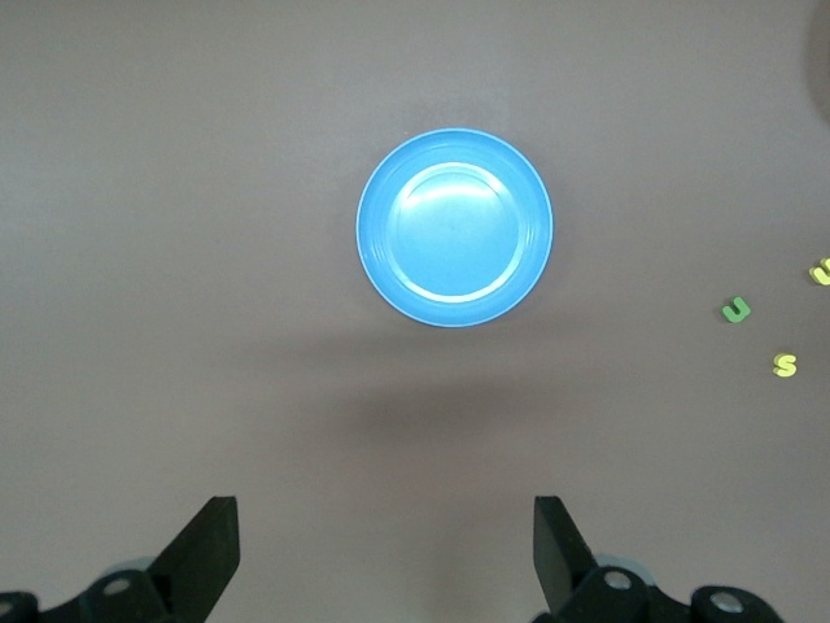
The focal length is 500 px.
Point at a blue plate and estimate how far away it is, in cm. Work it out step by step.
Pixel: (454, 213)
Edges: (455, 129), (455, 326)
Span in pixels = 326 - 129 = 197 px
Physical span ≈ 19.7 cm
Distance from the camera = focal length · physical span / span in pixels = 500 · 19.7 / 197 = 50.0 cm
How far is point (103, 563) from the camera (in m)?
0.605
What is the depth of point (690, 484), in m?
0.574
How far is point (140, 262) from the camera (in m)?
0.540
